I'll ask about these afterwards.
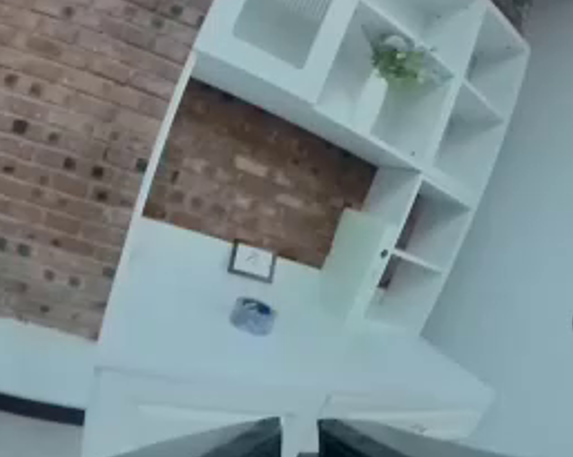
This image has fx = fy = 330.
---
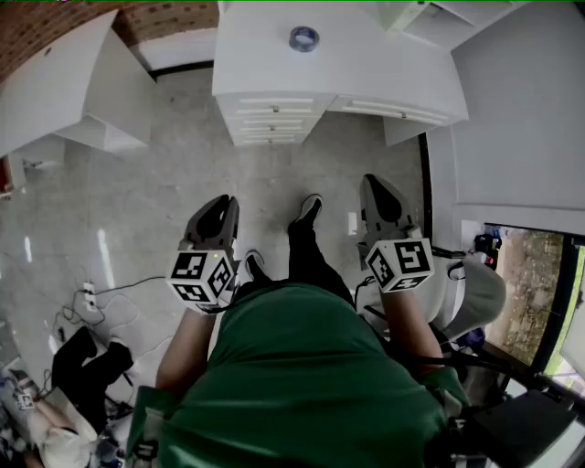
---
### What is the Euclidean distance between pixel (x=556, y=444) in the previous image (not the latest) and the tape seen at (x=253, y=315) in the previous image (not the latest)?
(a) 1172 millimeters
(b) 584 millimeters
(a)

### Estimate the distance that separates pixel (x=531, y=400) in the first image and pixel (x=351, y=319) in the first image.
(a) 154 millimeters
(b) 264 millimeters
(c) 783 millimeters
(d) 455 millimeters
(c)

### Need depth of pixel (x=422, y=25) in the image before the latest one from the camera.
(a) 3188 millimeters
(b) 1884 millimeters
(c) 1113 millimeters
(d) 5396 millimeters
(c)

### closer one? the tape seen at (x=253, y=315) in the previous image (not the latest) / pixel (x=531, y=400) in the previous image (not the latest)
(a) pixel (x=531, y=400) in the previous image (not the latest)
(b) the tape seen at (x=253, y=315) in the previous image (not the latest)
(b)

